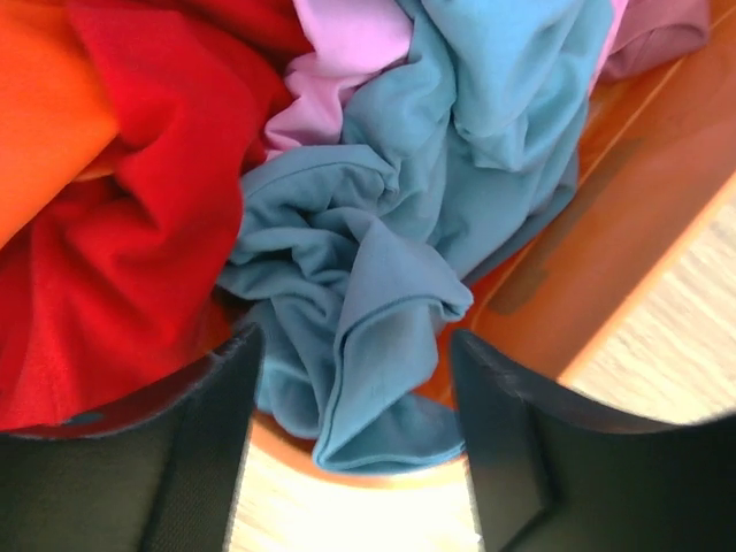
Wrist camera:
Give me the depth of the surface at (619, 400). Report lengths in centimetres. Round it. I'd estimate 36 centimetres.
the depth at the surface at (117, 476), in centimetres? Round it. Estimated at 6 centimetres.
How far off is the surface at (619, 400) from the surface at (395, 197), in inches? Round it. Around 11 inches.
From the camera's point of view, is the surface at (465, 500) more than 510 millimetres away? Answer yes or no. no
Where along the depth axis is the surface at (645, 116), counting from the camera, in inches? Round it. Estimated at 9 inches.
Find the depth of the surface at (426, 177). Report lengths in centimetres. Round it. The depth is 20 centimetres.
